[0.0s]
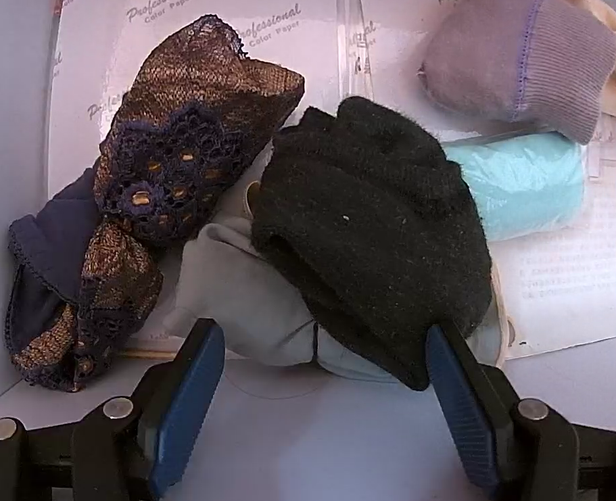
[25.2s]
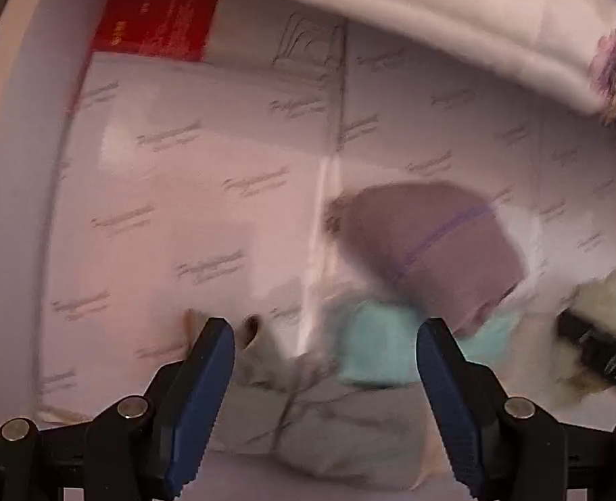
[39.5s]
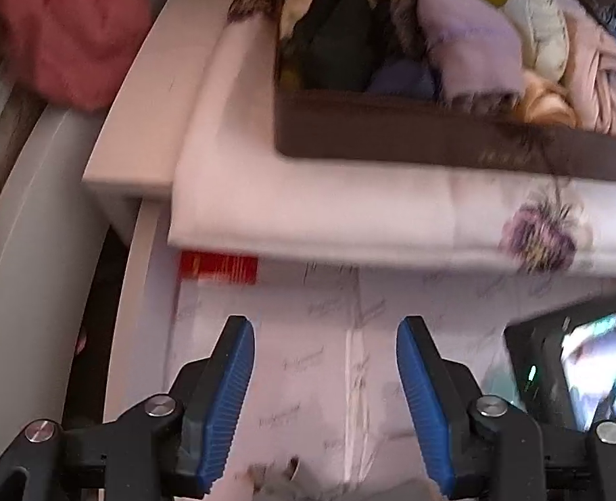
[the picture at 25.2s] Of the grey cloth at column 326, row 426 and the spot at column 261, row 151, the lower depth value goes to the grey cloth at column 326, row 426.
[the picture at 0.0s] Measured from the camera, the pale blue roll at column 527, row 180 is 0.129 meters away.
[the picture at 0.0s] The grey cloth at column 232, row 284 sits 0.127 meters from the camera.
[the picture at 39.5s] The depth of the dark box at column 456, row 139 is 0.211 meters.
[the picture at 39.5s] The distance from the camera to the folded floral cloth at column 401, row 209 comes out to 0.227 meters.
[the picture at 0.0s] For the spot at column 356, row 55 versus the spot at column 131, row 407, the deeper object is the spot at column 356, row 55.
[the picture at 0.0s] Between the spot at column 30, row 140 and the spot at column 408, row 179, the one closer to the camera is the spot at column 408, row 179.
